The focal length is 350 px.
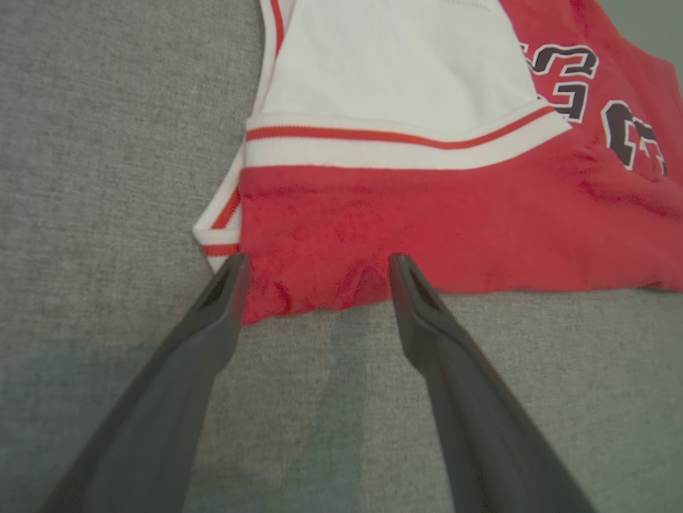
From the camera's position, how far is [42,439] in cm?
7.5

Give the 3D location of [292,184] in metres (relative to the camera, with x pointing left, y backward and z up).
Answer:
(0.016, -0.111, 0.024)

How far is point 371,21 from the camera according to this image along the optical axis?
0.143m

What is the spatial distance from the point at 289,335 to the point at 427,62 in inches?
5.25

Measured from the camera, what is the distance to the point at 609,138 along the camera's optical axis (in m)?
0.212

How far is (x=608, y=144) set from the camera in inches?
8.27

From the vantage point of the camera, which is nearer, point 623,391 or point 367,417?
point 367,417

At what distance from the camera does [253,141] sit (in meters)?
0.108

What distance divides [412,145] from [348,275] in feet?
0.197

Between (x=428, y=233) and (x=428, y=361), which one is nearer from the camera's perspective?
(x=428, y=361)

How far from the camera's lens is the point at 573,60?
219 mm

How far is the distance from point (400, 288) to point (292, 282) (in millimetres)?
33

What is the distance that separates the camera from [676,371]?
210 mm

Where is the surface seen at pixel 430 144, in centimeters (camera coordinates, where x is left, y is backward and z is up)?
(-3.6, -14.3, 4.5)

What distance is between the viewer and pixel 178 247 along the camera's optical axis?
9.6cm

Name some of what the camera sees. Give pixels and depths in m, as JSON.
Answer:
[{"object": "red hem", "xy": [459, 220], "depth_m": 0.143}]

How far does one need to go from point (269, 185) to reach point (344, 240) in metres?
0.032

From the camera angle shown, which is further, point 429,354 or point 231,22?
point 231,22
